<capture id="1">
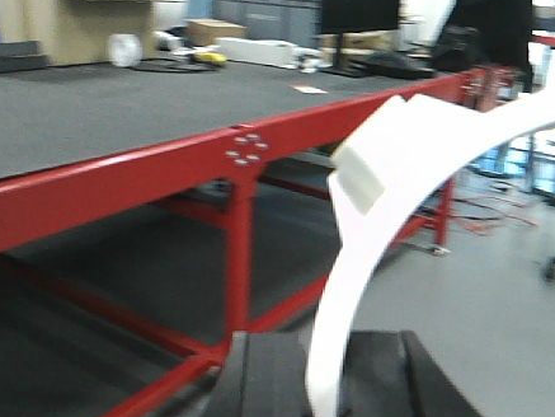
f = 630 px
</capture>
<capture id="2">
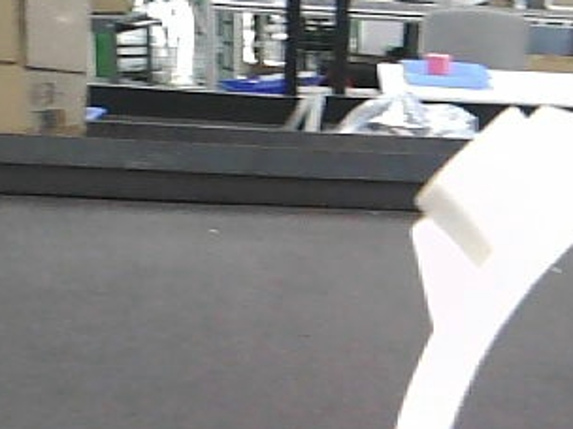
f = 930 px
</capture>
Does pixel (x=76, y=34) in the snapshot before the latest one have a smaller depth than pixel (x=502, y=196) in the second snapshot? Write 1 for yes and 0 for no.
0
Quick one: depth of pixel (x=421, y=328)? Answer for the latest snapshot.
0.82 m
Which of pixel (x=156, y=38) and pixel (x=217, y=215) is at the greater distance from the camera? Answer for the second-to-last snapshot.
Pixel (x=156, y=38)
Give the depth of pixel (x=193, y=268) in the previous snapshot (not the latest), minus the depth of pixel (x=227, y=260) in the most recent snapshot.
1.37 m
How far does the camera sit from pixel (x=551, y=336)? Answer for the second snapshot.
0.81 m
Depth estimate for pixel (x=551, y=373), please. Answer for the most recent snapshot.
0.74 m
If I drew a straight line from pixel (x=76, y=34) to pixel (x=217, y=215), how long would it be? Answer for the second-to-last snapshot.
0.94 m
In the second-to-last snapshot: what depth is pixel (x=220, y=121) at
1.48 m
